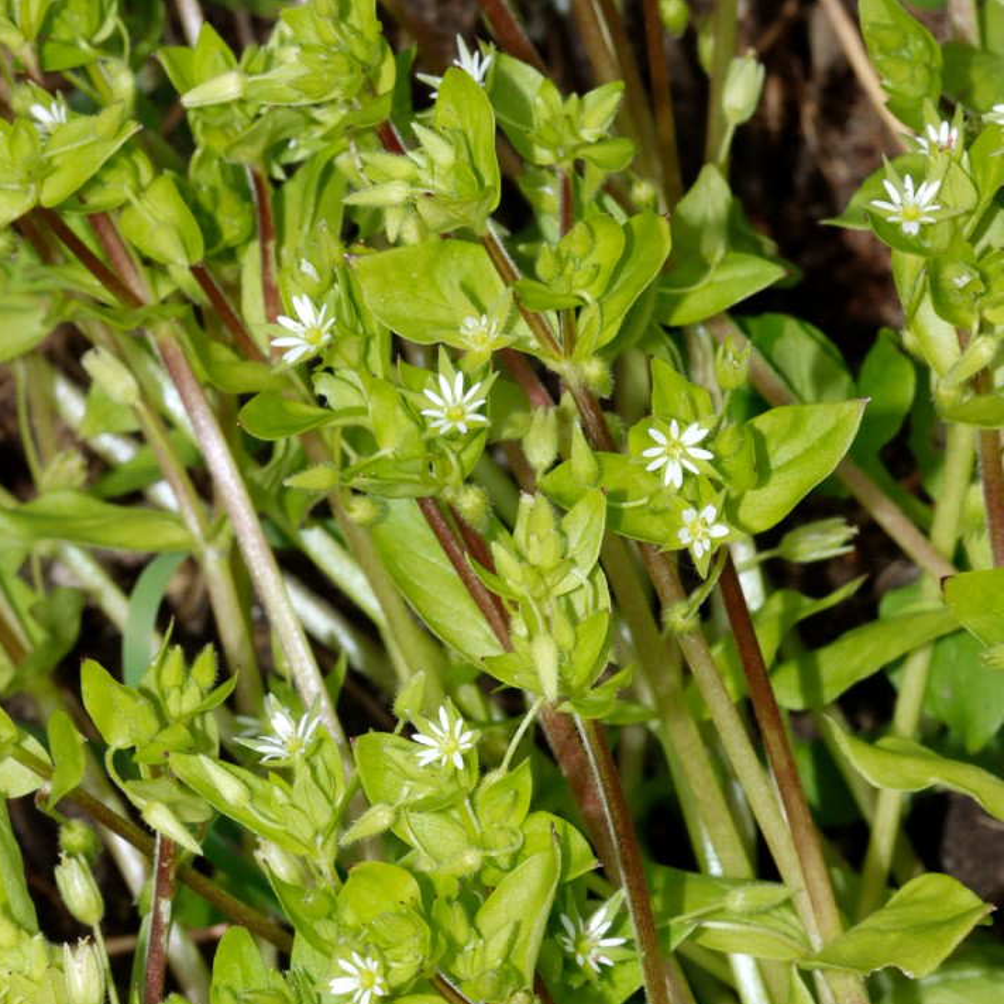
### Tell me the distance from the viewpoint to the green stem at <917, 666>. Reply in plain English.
30.3 cm from the camera.

